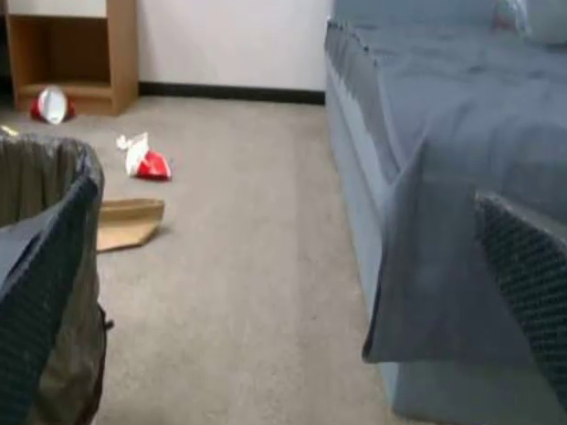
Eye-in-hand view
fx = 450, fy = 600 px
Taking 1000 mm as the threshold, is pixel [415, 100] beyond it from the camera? no
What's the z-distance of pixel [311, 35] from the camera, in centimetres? 178.3
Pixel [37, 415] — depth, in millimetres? 310
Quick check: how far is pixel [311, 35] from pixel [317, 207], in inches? 35.1
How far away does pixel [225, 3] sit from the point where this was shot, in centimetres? 173.6
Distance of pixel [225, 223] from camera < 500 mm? no
